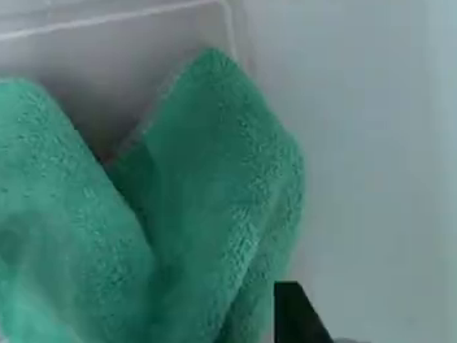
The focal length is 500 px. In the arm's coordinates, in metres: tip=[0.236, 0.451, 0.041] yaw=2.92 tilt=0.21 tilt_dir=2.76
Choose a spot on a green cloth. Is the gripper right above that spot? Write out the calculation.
Green cloth: at (120, 225)
Spot straight below the gripper: (131, 287)
Gap right in the image ≈ -0.003 m
Gap up in the image ≈ 0.022 m
Image right, in the arm's axes = (cos(yaw), sin(yaw)) = (cos(2.92), sin(2.92)) = (-0.976, 0.220)
Image up, in the arm's axes = (-sin(yaw), cos(yaw)) = (-0.220, -0.976)
Move = gap right × image right + gap up × image up = -0.003 × (-0.976, 0.220) + 0.022 × (-0.220, -0.976) = (-0.002, -0.022) m
New position = tip + move = (0.236, 0.451) + (-0.002, -0.022) = (0.234, 0.429) m
Distance to move = √((-0.002)² + (-0.022)²) = 0.022 m
Lined up (within 0.02 m)? 0.022 ≥ 0.02, so no
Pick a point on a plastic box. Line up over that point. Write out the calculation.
Plastic box: at (416, 122)
Spot straight below the gripper: (131, 287)
Gap right in the image ≈ 0.131 m
Gap up in the image ≈ 0.040 m
Image right, in the arm's axes = (cos(yaw), sin(yaw)) = (cos(2.92), sin(2.92)) = (-0.976, 0.220)
Image up, in the arm's axes = (-sin(yaw), cos(yaw)) = (-0.220, -0.976)
Move = gap right × image right + gap up × image up = 0.131 × (-0.976, 0.220) + 0.040 × (-0.220, -0.976) = (-0.137, -0.010) m
New position = tip + move = (0.236, 0.451) + (-0.137, -0.010) = (0.099, 0.441) m
Distance to move = √((-0.137)² + (-0.010)²) = 0.137 m
Lined up before the move (within 0.02 m)? 0.137 ≥ 0.02, so no
